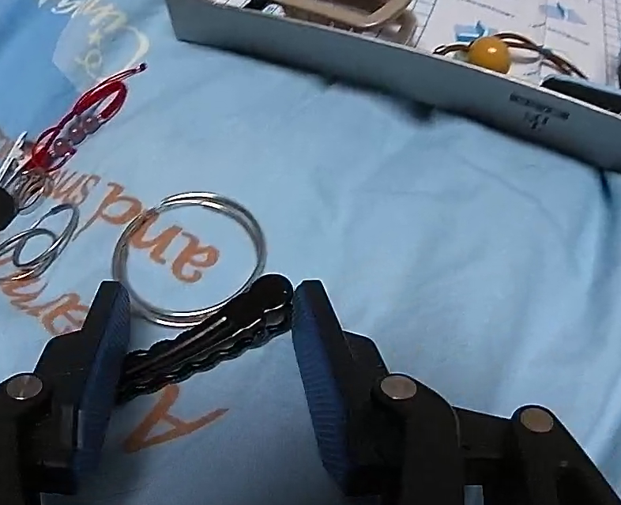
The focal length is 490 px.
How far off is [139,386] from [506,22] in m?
0.226

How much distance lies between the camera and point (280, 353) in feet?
0.362

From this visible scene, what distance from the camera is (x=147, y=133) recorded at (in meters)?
0.172

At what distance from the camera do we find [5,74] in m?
0.189

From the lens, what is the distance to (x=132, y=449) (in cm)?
9.3

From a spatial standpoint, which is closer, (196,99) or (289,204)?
(289,204)

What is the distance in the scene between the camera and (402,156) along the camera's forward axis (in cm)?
16.9

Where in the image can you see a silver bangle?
(190, 258)

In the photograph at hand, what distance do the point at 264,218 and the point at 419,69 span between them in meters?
0.083

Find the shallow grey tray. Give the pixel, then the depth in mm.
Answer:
(359, 81), 189 mm

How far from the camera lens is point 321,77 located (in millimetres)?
195

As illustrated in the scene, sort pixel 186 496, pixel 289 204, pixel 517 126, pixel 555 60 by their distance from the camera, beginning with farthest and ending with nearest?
pixel 555 60 → pixel 517 126 → pixel 289 204 → pixel 186 496

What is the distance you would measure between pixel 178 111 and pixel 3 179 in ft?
0.251

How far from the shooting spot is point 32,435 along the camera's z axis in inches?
2.54

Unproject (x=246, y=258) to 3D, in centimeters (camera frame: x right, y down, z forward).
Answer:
(-1.7, 0.2, 13.2)

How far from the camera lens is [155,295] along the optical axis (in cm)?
12.2

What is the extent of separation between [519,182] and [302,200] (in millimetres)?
74

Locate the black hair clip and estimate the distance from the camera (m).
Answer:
[209, 341], 0.110 m

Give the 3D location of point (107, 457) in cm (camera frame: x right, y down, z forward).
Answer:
(-4.0, 4.6, 9.2)

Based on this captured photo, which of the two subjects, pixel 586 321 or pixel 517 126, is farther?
pixel 517 126
